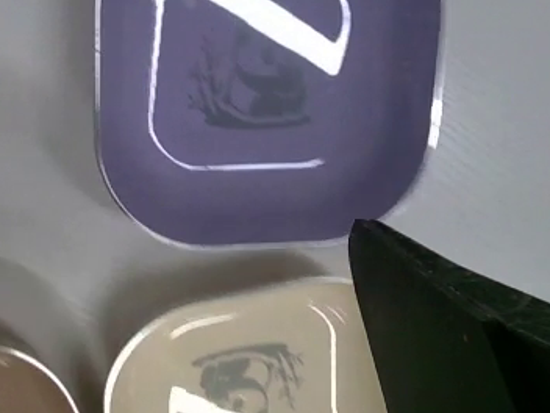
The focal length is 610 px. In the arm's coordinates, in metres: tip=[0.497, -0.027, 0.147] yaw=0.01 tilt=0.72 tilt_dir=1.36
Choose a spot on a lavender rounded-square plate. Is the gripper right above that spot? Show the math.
Lavender rounded-square plate: pixel (271, 16)
Going straight down, the gripper lands at: (127, 154)
Error right in the picture ≈ 0.066 m
Error up in the picture ≈ 0.056 m
Picture right, in the arm's axes = (cos(yaw), sin(yaw)) = (cos(0.01), sin(0.01)) = (1.000, 0.010)
Picture up, in the arm's axes = (-sin(yaw), cos(yaw)) = (-0.010, 1.000)
Move = error right × picture right + error up × picture up = 0.066 × (1.000, 0.010) + 0.056 × (-0.010, 1.000) = (0.065, 0.057) m
New position = tip + move = (0.497, -0.027) + (0.065, 0.057) = (0.562, 0.030) m
Distance to move = √(0.065² + 0.057²) = 0.086 m
Lined up (within 0.02 m)? 0.086 ≥ 0.02, so no
